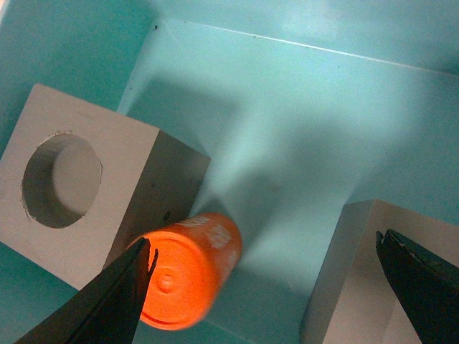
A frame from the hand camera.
Which way, up or down in the wrist camera picture, should the jaws move so they point straight at the orange cylinder located at [188, 271]? Answer: down
Would the orange cylinder located at [188, 271] remain out ahead of the end effector after it moves 2.7 centimetres forward? Answer: no
Would the gripper have to move left or right to meet the orange cylinder located at [188, 271]? Answer: left
